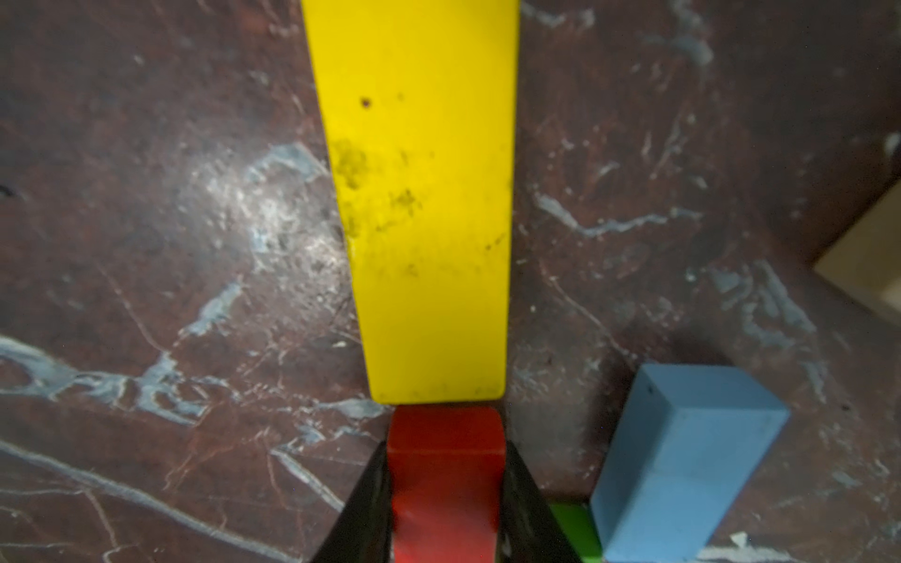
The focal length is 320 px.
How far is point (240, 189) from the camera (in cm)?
6.7
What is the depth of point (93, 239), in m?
0.071
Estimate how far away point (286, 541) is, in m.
0.118
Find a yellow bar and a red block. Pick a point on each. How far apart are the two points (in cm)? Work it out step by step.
Yellow bar: pixel (414, 63), depth ≈ 4.5 cm
Red block: pixel (446, 442), depth ≈ 7.9 cm
Offset across the image ≈ 6.7 cm
Depth offset = 7.9 - 4.5 = 3.4 cm
Total distance = √(offset across the image² + depth offset²) = √(6.7² + 3.4²) = 7.5 cm
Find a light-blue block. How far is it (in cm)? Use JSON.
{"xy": [702, 421], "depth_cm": 7.4}
